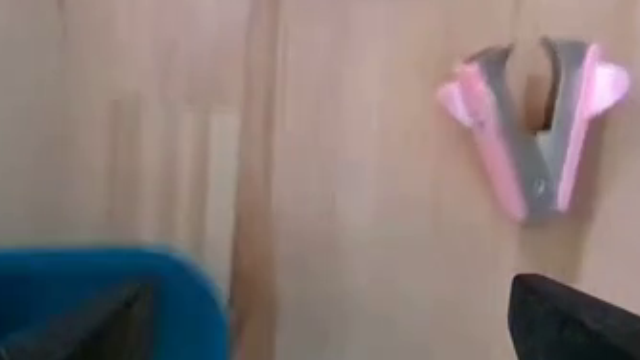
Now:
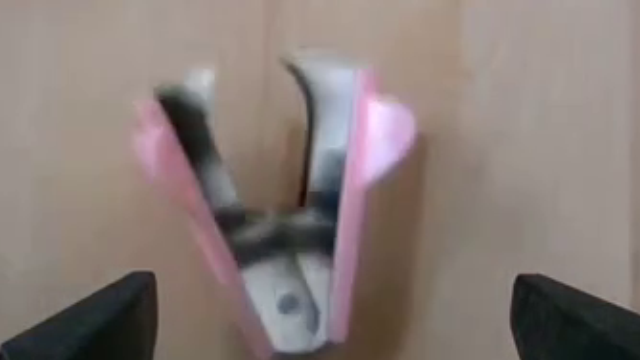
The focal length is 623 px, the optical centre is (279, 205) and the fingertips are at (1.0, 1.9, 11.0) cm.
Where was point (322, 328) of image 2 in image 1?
[553, 203]
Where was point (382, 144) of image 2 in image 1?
[605, 92]
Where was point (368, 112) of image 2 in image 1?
[596, 72]
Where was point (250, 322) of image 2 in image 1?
[510, 198]
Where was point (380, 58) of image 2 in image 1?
[584, 34]
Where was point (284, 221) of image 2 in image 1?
[531, 138]
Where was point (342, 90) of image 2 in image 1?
[579, 59]
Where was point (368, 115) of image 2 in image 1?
[596, 75]
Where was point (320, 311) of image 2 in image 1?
[553, 193]
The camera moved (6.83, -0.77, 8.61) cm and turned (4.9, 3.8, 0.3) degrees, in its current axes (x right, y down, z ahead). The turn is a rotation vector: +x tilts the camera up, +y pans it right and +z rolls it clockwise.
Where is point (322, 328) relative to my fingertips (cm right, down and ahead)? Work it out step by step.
In image 1: (553, 203)
Lens distortion: small
Corrected for the turn = (553, 203) rotated by (-4.9, -3.8, -0.3) degrees = (506, 254)
Disparity in x = 506 - 322 = 184 px
Pixels from centre = 506 - 279 = 227 px
Depth = (focal length · move right - pixels from centre · move ahead) / disparity = (623 · 6.83 - 227 · 8.61) / 184 = (4255.09 - 1954.47) / 184 = 2300.62 / 184 = 12.5 cm
Right of the camera = (x - centre x) · depth / focal length = (322 - 279) · 12.5 / 623 = 0.9 cm
Down from the camera = (y - centre y) · depth / focal length = (328 - 205) · 12.5 / 623 = 2.5 cm
From the fingertips = (right, down, depth) - fingertips = (0.9, 2.5, 12.5) - (1.0, 1.9, 11.0) = (-0.1, 0.6, 1.5) cm
Would the fingertips close on that exact spot? maybe
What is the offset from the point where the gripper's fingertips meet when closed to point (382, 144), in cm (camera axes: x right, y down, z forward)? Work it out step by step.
In image 1: (605, 92)
Lens distortion: small
Corrected for the turn = (605, 92) rotated by (-4.9, -3.8, -0.3) degrees = (550, 147)
Disparity in x = 550 - 382 = 168 px
Pixels from centre = 550 - 279 = 271 px
Depth = (focal length · move right - pixels from centre · move ahead) / disparity = (623 · 6.83 - 271 · 8.61) / 168 = (4255.09 - 2333.31) / 168 = 1921.78 / 168 = 11.4 cm
Right of the camera = (x - centre x) · depth / focal length = (382 - 279) · 11.4 / 623 = 1.9 cm
Down from the camera = (y - centre y) · depth / focal length = (144 - 205) · 11.4 / 623 = -1.1 cm
From the fingertips = (right, down, depth) - fingertips = (1.9, -1.1, 11.4) - (1.0, 1.9, 11.0) = (0.9, -3.0, 0.4) cm
Would the fingertips close on that exact spot? no
